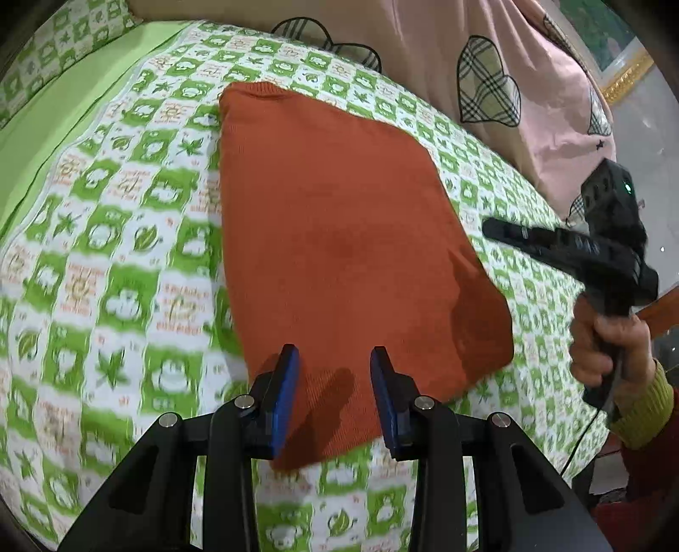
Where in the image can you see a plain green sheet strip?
[55, 115]

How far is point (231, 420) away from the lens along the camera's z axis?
68mm

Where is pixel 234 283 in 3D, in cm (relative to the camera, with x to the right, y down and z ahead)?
(-5.8, -0.1, 14.4)

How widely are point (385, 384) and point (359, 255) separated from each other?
4.29 inches

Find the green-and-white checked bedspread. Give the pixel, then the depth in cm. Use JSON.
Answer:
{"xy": [127, 238], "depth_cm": 14.5}

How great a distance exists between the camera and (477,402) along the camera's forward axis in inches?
8.84

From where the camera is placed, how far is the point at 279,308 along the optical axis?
0.15 m

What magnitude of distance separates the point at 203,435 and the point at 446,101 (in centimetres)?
58.4

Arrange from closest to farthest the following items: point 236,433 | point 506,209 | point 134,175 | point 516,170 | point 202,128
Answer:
point 236,433
point 134,175
point 202,128
point 506,209
point 516,170

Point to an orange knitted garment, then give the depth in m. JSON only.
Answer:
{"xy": [340, 238], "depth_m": 0.181}

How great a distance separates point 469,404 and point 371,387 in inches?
5.66

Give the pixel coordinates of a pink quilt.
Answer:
(488, 64)

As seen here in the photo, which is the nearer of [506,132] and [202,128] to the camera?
[202,128]

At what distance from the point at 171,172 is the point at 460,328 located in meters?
0.28

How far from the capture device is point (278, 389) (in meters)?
0.09

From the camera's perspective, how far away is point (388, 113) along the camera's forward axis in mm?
329

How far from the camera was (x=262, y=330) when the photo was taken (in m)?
0.14

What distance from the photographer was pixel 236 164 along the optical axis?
6.61 inches

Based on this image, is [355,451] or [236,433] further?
[355,451]

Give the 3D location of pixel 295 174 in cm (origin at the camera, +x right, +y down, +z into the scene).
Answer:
(-3.0, -8.4, 18.5)

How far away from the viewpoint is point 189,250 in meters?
0.17
